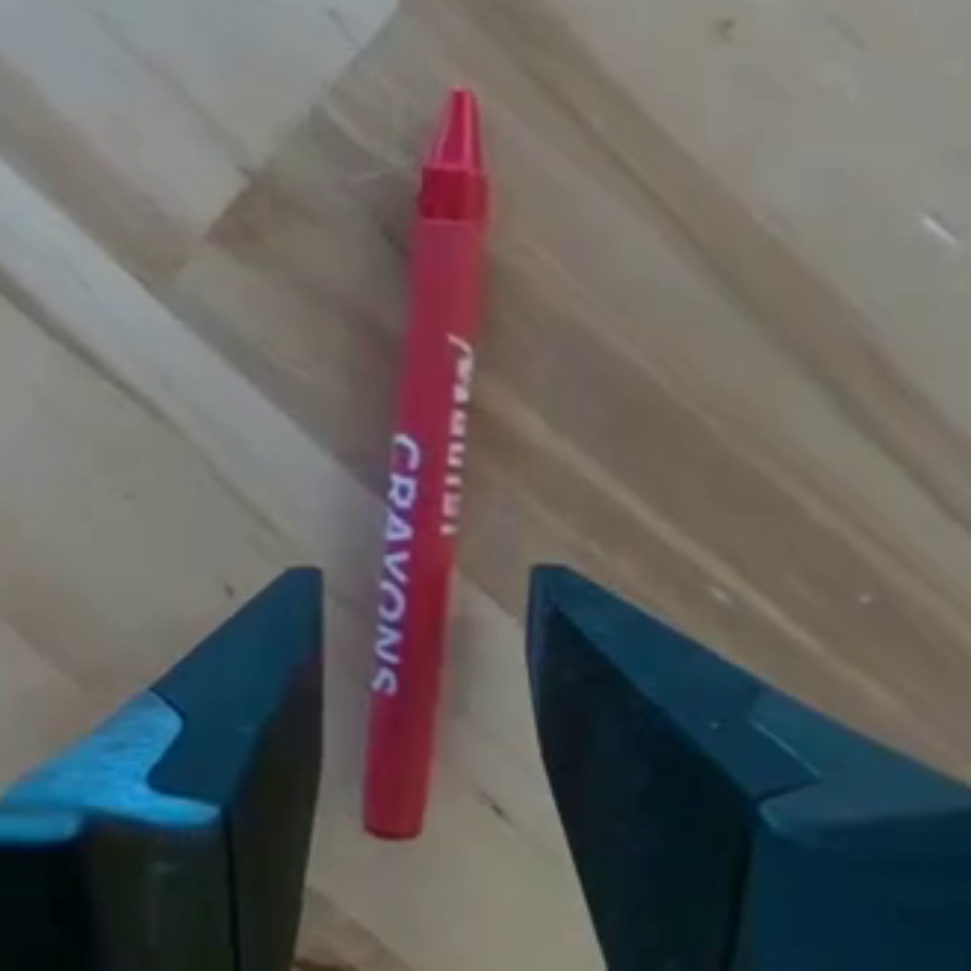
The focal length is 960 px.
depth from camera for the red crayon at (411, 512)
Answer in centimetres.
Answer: Approximately 11.0 cm.
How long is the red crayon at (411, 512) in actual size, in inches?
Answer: Approximately 3.5 in.
